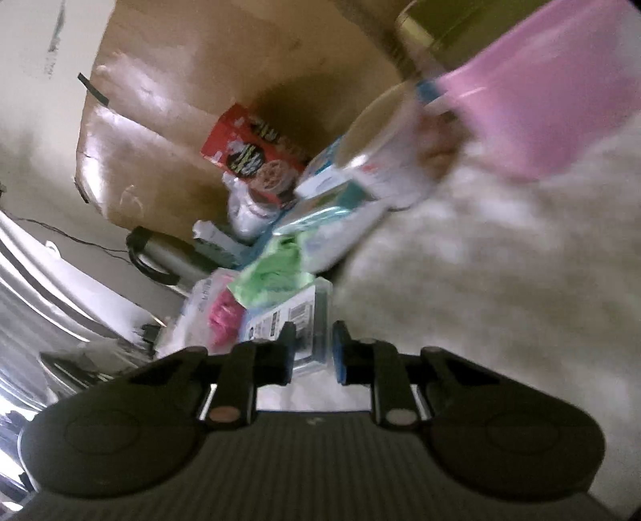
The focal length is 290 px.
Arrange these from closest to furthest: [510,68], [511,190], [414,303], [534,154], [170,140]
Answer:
[510,68]
[534,154]
[511,190]
[414,303]
[170,140]

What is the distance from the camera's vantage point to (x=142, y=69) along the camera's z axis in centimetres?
44.1

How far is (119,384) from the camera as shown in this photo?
6.0cm

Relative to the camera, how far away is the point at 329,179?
13.76 inches

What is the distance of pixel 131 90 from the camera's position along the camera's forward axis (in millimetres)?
475

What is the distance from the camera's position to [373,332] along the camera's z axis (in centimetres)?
19.0

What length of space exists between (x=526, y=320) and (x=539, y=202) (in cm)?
6.2

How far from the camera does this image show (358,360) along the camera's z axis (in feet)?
0.29

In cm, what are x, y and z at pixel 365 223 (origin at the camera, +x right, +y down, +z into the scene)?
(4.4, -2.7, 25.0)

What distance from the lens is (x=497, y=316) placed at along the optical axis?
0.12m

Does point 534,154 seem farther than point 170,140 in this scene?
No

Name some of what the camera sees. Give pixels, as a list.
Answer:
- barcode label (294, 318)

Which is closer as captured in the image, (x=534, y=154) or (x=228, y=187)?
(x=534, y=154)

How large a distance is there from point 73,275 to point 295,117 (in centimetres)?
88.2

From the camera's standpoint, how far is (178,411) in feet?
0.18

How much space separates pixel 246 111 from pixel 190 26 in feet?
0.68

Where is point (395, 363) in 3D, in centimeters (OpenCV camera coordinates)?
(2.3, 3.1, 7.8)

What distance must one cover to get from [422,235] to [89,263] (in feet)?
3.18
